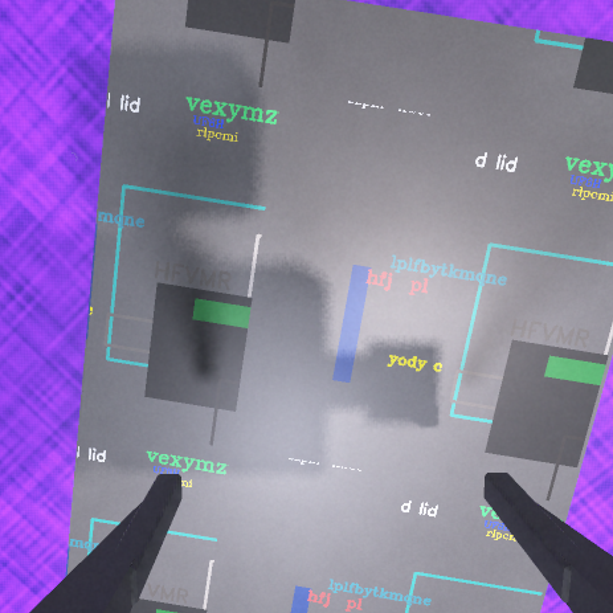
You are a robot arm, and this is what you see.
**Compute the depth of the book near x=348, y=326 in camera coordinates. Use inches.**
6.1

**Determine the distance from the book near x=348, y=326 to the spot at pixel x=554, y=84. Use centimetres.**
9.2

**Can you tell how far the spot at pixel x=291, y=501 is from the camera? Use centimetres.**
16.5

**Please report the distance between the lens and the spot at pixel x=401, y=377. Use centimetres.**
15.8

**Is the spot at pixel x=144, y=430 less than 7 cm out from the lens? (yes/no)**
No.

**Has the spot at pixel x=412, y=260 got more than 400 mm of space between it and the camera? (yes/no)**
No.

